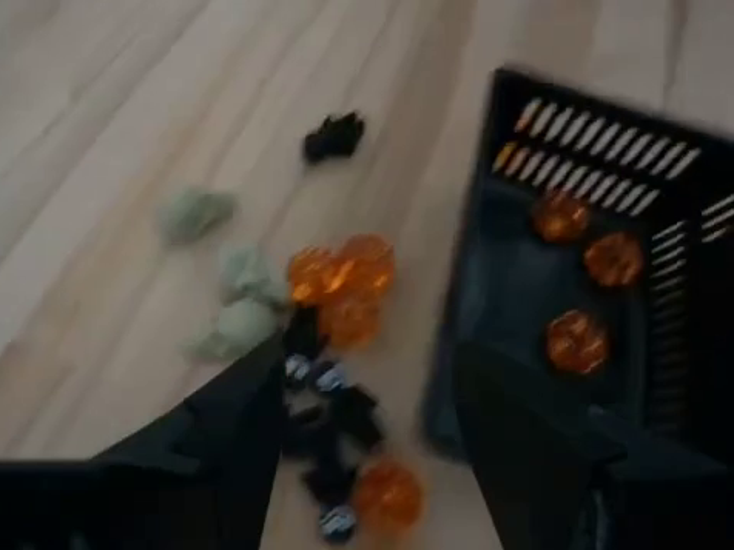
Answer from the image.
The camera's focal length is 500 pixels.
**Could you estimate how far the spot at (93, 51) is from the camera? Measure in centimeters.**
I'd estimate 25cm.

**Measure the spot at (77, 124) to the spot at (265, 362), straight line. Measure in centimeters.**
It comes to 20cm.

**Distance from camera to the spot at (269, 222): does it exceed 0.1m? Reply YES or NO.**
YES

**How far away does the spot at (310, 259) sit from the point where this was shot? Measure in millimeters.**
Estimated at 204mm.

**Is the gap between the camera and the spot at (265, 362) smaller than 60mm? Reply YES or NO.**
NO

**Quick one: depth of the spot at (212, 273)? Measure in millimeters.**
Maybe 204mm.

